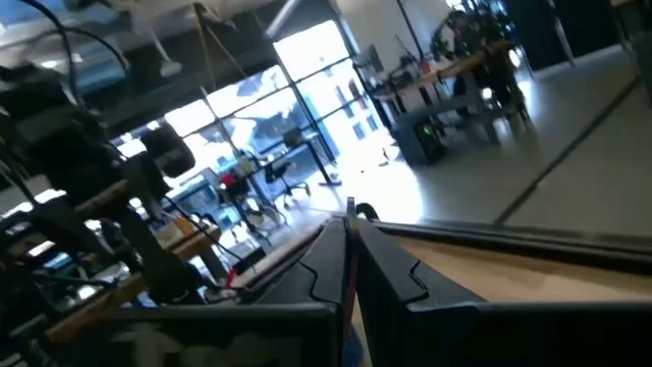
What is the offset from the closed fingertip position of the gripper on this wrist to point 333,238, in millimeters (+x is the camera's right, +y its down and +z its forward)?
(-8, -3, -19)

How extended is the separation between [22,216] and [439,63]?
3.801 metres

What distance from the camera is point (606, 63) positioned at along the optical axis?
366.9 cm

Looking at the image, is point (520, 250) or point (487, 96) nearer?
point (520, 250)

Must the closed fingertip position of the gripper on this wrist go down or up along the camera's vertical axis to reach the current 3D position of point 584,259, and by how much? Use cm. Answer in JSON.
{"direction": "down", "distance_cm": 6.5}

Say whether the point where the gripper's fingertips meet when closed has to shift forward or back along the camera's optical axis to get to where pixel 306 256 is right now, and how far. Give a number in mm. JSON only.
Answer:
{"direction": "back", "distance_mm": 30}

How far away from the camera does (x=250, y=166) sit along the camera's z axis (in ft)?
14.453

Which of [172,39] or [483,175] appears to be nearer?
[483,175]

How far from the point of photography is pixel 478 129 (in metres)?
3.495

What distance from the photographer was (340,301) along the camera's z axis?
0.061m

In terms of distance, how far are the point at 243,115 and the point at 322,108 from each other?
1.141 m

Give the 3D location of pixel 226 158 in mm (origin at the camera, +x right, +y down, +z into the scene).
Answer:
(-1329, -294, 4496)

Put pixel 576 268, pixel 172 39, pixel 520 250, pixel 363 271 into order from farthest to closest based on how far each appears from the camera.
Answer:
1. pixel 172 39
2. pixel 520 250
3. pixel 576 268
4. pixel 363 271

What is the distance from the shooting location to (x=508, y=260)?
41.1 cm

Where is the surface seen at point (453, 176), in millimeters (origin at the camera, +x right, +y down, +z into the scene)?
(1146, -30, 2928)

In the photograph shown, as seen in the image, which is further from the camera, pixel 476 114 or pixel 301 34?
pixel 301 34

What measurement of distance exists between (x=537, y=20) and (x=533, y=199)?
3496 millimetres

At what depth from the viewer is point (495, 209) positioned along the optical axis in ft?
6.963

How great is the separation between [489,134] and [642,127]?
1132 mm

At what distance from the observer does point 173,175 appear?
0.370m

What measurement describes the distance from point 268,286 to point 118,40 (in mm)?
4123

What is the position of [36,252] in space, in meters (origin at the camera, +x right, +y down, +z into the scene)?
(-0.270, 0.068, 0.306)

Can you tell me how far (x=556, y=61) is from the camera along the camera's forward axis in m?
4.354

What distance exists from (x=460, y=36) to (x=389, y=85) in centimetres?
95.4

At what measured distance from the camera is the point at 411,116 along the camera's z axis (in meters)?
3.605

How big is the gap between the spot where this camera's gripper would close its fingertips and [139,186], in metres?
0.272

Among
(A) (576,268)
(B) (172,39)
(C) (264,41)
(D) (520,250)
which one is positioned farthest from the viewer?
(C) (264,41)
